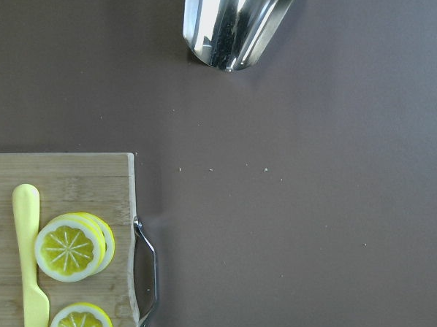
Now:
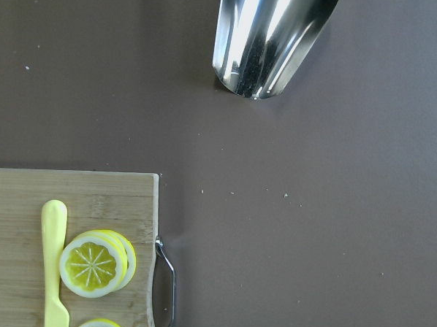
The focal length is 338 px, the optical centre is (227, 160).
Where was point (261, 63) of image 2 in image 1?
[233, 33]
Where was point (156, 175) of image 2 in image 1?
[131, 154]
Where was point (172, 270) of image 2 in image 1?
[153, 250]
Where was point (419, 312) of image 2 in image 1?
[402, 281]
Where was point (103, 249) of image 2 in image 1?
[79, 232]
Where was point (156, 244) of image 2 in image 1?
[135, 225]
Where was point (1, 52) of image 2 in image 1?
out of view
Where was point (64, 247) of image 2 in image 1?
[39, 232]
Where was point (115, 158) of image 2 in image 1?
[88, 139]
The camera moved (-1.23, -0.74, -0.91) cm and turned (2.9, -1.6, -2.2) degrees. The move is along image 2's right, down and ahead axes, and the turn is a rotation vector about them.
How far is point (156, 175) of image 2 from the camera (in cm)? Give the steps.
In image 1: (131, 154)
Lens distortion: small
Corrected for the turn = (131, 154) rotated by (-2.9, 1.6, 2.2) degrees = (141, 168)
Shift in x = 141 - 156 = -15 px
Pixels from centre = 141 - 227 = -86 px
Depth = (focal length * move right - pixels from centre * move ahead) / shift = (338 * (-1.23) - (-86) * (-0.91)) / (-15) = (-415.74 - 78.26) / (-15) = -494 / (-15) = 32.9 cm
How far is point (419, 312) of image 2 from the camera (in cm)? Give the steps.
In image 1: (402, 281)
Lens distortion: small
Corrected for the turn = (402, 281) rotated by (-2.9, 1.6, 2.2) degrees = (413, 310)
Shift in x = 413 - 419 = -6 px, too small to triangulate
Estimated depth: about 33.1 cm
